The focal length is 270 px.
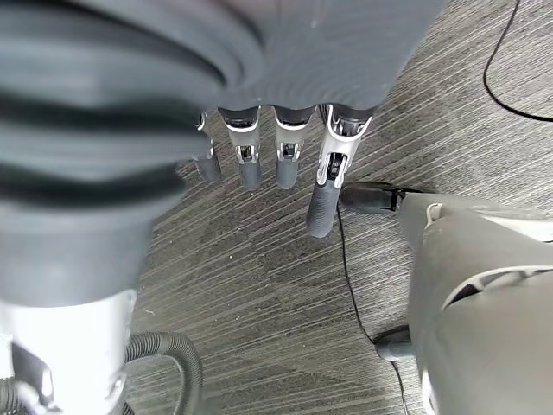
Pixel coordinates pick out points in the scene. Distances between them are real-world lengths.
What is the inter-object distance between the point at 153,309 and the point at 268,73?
0.865 m

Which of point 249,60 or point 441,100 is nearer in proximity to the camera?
point 249,60

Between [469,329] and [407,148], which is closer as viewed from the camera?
[469,329]

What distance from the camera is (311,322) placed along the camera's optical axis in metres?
0.664

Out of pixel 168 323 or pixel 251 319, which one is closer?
pixel 251 319

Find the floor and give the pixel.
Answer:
[260,285]

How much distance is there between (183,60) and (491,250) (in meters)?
0.240

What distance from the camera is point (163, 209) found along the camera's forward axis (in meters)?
0.064

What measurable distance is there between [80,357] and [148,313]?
85.3 centimetres

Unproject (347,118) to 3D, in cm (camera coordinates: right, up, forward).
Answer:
(3.4, 4.1, 10.9)

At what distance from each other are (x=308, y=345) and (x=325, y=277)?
0.187m

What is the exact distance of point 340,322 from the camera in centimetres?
64.1

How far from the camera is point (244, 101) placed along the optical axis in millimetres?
81

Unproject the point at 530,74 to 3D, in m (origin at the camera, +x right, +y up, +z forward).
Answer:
(0.455, 0.249, 0.454)

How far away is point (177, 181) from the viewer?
68 millimetres

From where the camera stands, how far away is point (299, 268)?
0.646 m

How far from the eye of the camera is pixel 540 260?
171 millimetres

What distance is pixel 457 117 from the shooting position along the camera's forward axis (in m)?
0.497
